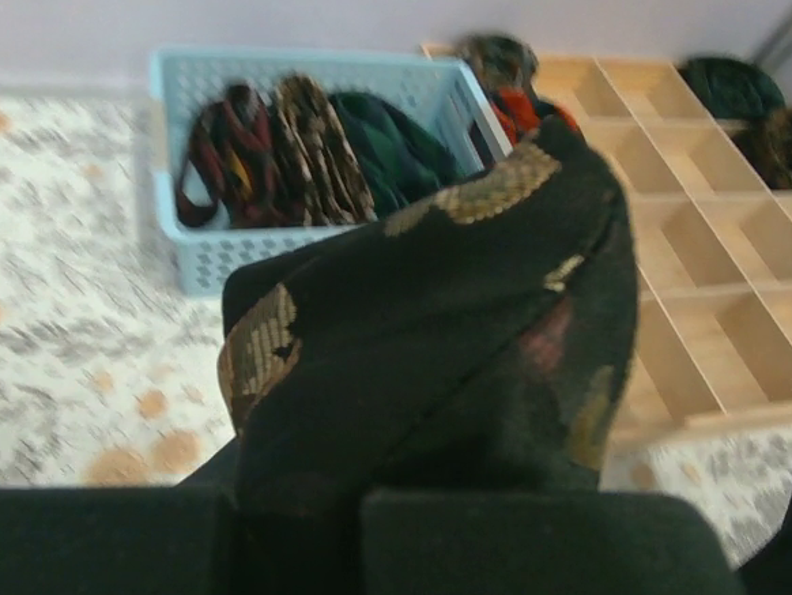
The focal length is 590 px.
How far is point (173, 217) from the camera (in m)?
0.391
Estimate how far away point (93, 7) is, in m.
0.516
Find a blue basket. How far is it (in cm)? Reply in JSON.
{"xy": [432, 89], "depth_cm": 56.9}
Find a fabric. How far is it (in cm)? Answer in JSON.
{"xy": [735, 89], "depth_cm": 69.0}
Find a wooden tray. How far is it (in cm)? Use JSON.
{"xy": [768, 266], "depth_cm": 60.5}
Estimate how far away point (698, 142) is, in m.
0.658
